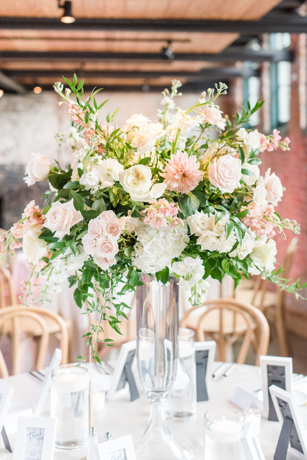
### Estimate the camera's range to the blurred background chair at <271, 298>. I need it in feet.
12.9 feet.

